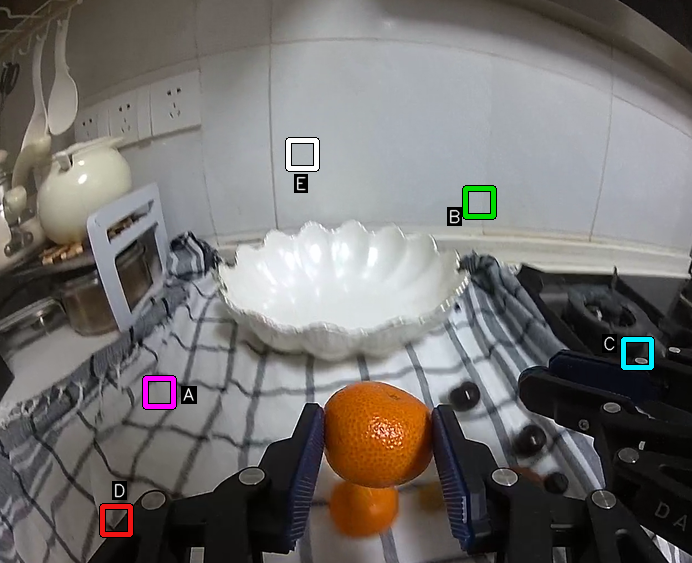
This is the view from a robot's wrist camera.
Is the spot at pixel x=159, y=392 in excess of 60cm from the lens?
no
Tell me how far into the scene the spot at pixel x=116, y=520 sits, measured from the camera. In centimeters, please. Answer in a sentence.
The spot at pixel x=116, y=520 has a depth from the camera of 16.3cm.
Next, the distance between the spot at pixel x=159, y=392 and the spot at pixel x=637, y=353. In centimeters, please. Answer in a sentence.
The distance from the spot at pixel x=159, y=392 to the spot at pixel x=637, y=353 is 52.4cm.
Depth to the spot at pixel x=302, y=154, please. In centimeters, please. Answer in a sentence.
The spot at pixel x=302, y=154 lies at roughly 47.9cm from the camera.
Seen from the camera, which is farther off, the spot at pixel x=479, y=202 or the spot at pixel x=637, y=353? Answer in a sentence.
Between the spot at pixel x=479, y=202 and the spot at pixel x=637, y=353, the greater distance from the camera belongs to the spot at pixel x=479, y=202.
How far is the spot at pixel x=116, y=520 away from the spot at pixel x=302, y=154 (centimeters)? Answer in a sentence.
Taking depth into account, the spot at pixel x=116, y=520 and the spot at pixel x=302, y=154 are 48.9cm apart.
